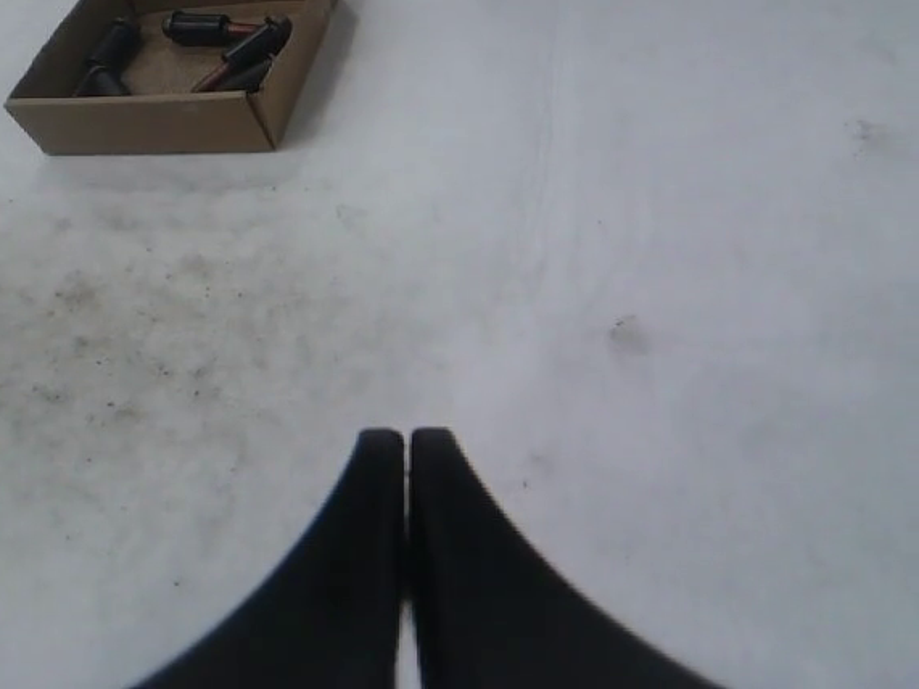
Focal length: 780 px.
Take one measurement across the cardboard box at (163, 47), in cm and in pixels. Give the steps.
Real span ~ 16.8 cm
Opposite edges: (39, 52), (318, 42)
Span in the image = sqrt((318 - 39)**2 + (52 - 42)**2) = 279 px
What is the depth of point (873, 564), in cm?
24.5
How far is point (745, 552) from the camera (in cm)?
25.4
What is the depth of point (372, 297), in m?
0.351
